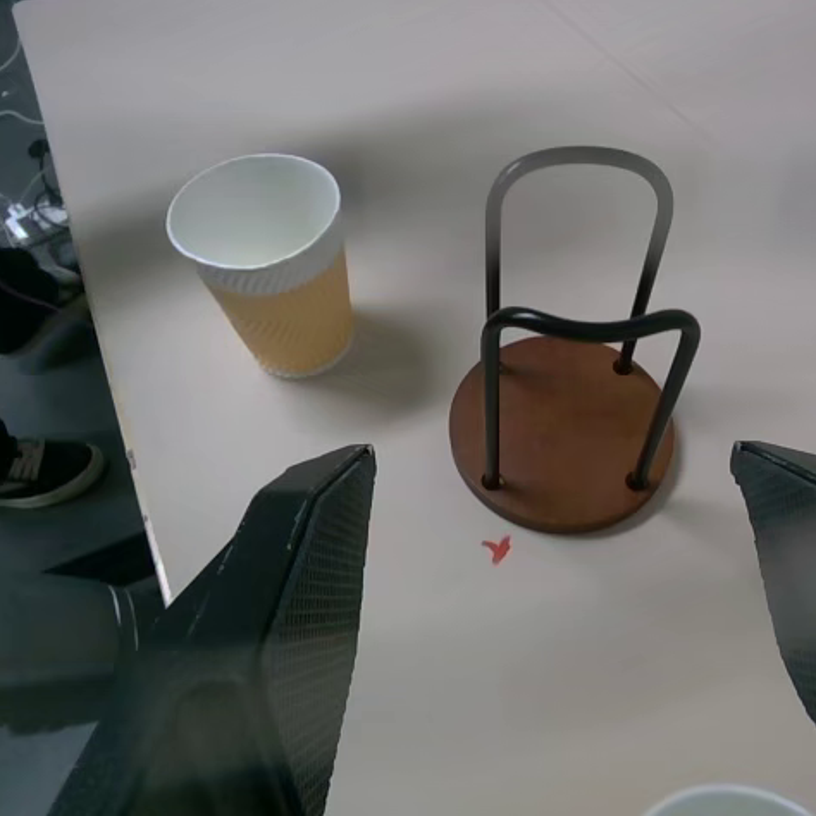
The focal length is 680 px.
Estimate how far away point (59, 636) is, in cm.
42.7
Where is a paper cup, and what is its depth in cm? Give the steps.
Location: (255, 221)
Edge pixels: (218, 164), (349, 343)
Size in pixels = sqrt((349 - 218)**2 + (343 - 164)**2) = 222 px
Actual size ~ 10.1 cm
Distance from the camera = focal length * actual size / size in pixels = 680 * 10.1 / 222 = 30.9 cm
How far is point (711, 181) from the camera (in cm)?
42.9
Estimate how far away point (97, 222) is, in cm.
40.8
